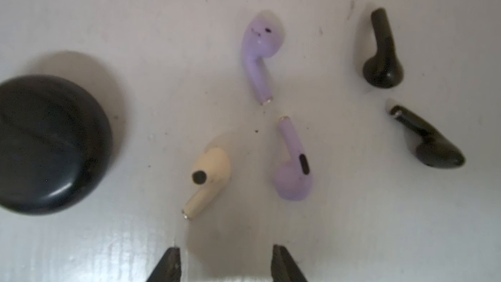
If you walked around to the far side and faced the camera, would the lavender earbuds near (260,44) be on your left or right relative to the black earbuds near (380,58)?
right
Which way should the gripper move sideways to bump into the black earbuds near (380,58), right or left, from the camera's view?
right
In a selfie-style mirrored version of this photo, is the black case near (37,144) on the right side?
yes
